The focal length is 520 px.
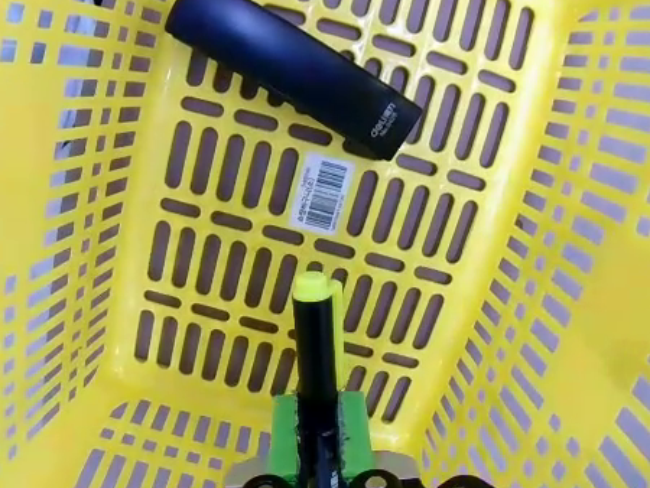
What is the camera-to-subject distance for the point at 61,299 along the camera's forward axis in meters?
0.208

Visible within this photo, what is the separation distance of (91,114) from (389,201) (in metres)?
0.148

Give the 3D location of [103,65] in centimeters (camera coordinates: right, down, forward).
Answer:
(-8.6, -7.2, 18.6)

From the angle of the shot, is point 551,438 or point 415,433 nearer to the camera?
point 551,438

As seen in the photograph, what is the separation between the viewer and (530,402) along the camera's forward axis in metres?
0.207

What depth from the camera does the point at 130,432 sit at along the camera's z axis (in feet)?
0.838

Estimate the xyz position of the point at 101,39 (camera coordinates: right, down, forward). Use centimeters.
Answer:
(-8.4, -8.0, 17.8)

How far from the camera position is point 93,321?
0.248 metres

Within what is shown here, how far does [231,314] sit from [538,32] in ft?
0.729

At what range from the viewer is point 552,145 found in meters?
0.233

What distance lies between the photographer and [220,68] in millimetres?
242

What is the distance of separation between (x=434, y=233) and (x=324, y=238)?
58mm

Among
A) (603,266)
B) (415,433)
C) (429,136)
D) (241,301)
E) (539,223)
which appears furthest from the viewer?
(415,433)

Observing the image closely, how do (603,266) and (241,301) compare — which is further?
(241,301)

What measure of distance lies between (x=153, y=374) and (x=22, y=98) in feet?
0.636

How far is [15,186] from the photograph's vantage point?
0.153m

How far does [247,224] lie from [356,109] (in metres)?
0.089

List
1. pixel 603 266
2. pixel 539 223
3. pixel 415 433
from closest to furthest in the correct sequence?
pixel 603 266 → pixel 539 223 → pixel 415 433

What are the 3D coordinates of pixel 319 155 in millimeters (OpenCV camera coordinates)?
(-2, -44, 256)

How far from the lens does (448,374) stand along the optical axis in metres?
0.284

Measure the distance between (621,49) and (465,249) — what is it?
131 mm

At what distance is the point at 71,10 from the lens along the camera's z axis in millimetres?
150
